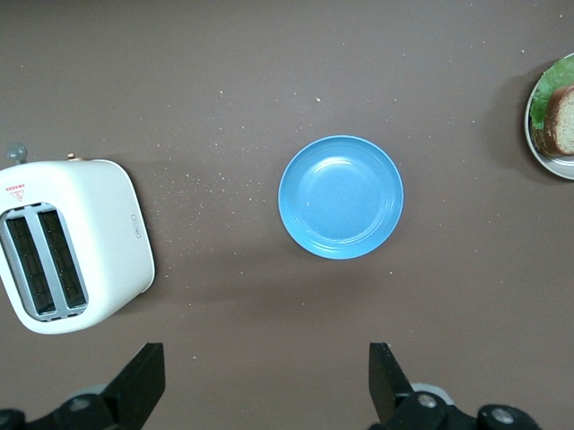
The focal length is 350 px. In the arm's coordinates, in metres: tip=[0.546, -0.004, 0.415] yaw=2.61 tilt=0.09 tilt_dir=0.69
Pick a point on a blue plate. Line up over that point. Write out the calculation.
Blue plate: at (341, 198)
Where the gripper would land: (291, 213)
Gap right in the picture ≈ 0.080 m
Gap up in the picture ≈ 0.023 m
Picture right, in the arm's axes = (cos(yaw), sin(yaw)) = (cos(2.61), sin(2.61)) = (-0.862, 0.507)
Picture up, in the arm's axes = (-sin(yaw), cos(yaw)) = (-0.507, -0.862)
Move = gap right × picture right + gap up × picture up = 0.080 × (-0.862, 0.507) + 0.023 × (-0.507, -0.862) = (-0.081, 0.021) m
Target = tip + move = (0.546, -0.004) + (-0.081, 0.021) = (0.465, 0.017) m
Length of the move = √((-0.081)² + 0.021²) = 0.084 m
Lined up before moving (within 0.02 m)? 0.084 ≥ 0.02, so no
